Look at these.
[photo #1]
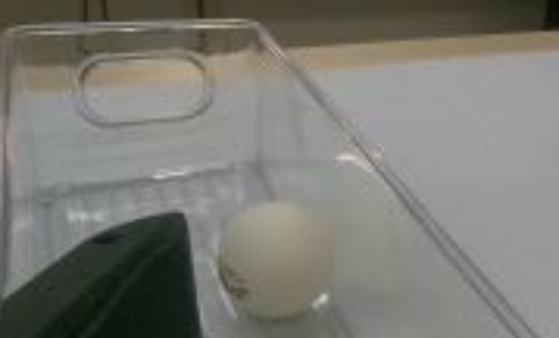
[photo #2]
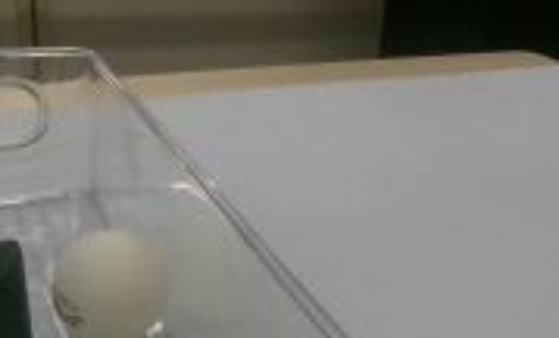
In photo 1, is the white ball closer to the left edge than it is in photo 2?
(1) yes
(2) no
2
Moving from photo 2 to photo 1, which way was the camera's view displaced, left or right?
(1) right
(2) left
2
